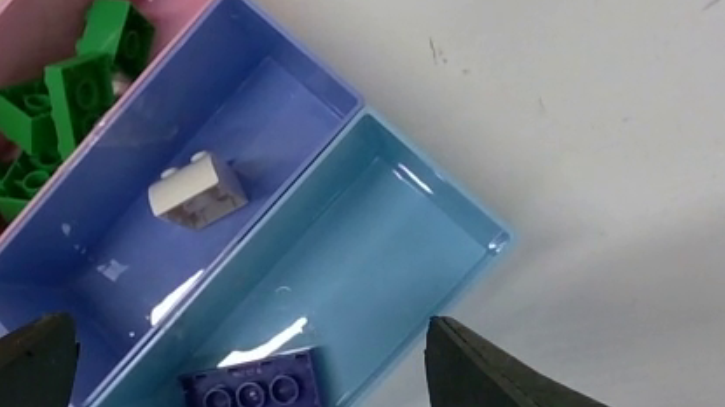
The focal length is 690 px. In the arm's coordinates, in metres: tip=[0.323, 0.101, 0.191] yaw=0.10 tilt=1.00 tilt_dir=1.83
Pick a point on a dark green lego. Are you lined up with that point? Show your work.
Dark green lego: pixel (116, 32)
Going straight down, the gripper lands at: (354, 327)
Gap right in the picture ≈ -0.104 m
Gap up in the picture ≈ 0.135 m
Picture right, in the arm's axes = (cos(yaw), sin(yaw)) = (cos(0.10), sin(0.10)) = (0.995, 0.100)
Picture up, in the arm's axes = (-sin(yaw), cos(yaw)) = (-0.100, 0.995)
Move = gap right * picture right + gap up * picture up = -0.104 * (0.995, 0.100) + 0.135 * (-0.100, 0.995) = (-0.117, 0.124) m
New position = tip + move = (0.323, 0.101) + (-0.117, 0.124) = (0.206, 0.225) m
Length of the move = sqrt((-0.117)^2 + 0.124^2) = 0.170 m
Lined up (within 0.02 m)? 0.170 >= 0.02, so no
